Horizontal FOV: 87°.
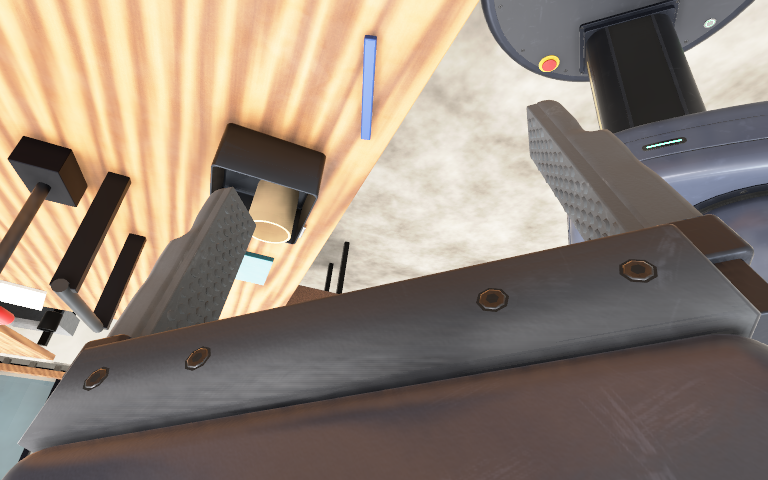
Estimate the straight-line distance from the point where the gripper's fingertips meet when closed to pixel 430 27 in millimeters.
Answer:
345

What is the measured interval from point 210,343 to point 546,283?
57mm

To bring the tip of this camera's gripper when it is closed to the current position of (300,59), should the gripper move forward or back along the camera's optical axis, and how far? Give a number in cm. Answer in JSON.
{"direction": "forward", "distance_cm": 32.7}

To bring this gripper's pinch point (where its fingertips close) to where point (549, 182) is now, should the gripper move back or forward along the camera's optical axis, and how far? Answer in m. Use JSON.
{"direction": "back", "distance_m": 0.023}

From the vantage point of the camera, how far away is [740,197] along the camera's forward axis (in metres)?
0.410

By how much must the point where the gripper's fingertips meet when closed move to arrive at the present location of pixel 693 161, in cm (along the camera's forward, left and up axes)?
(23.8, -30.1, 5.0)

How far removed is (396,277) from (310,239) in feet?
6.754

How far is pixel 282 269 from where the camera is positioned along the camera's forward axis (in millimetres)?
1048

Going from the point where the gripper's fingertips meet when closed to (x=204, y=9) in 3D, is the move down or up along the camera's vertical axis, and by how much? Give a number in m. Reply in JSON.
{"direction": "up", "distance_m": 0.222}

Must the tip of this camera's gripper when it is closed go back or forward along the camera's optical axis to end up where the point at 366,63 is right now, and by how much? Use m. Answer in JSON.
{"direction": "forward", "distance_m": 0.314}

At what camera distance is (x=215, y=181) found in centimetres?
61.5

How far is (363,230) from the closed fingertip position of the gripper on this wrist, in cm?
220.6

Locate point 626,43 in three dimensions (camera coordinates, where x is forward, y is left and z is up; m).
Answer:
(0.851, -0.508, 0.412)

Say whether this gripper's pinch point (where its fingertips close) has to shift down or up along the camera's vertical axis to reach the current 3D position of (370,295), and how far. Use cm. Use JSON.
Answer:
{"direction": "down", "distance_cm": 3.6}

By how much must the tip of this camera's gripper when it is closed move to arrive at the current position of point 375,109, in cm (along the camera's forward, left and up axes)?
(38.5, 0.9, 14.7)

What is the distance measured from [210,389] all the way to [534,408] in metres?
0.048

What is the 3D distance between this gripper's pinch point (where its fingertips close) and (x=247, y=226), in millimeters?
56

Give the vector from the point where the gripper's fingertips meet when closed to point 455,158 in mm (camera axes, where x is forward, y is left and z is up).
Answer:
(1578, -307, 322)

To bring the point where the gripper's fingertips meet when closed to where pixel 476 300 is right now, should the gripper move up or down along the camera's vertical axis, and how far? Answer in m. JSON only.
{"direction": "down", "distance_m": 0.035}

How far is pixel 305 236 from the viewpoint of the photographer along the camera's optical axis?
87.5 centimetres
